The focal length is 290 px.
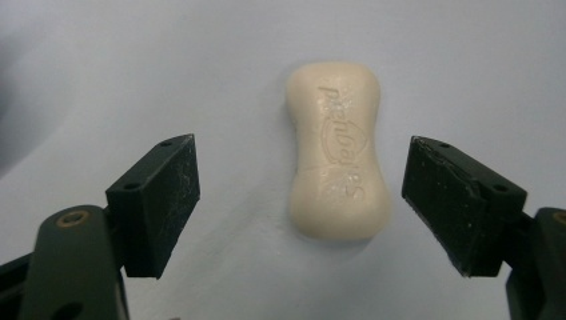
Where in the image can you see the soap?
(338, 151)

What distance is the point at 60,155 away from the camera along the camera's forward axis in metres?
0.17

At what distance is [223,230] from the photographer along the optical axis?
16.1 centimetres

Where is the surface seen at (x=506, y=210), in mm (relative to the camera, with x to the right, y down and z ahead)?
(54, 12, 69)

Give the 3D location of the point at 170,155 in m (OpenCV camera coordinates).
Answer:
(-0.033, -0.001, 0.085)

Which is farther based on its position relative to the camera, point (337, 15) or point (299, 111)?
point (337, 15)

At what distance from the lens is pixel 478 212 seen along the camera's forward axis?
0.232 ft

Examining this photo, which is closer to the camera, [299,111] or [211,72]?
[299,111]

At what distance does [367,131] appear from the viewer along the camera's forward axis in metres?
0.14

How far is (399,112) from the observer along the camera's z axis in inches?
6.95

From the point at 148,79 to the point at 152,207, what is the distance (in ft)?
0.43

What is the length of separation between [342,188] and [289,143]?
4.9cm

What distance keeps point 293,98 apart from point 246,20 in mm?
74

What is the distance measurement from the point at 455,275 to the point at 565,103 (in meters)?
0.13

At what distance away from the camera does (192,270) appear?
0.16 metres

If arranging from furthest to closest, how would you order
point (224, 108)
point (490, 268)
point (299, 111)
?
point (224, 108) > point (299, 111) > point (490, 268)

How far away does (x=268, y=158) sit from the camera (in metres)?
0.17

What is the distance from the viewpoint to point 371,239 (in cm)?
16.2
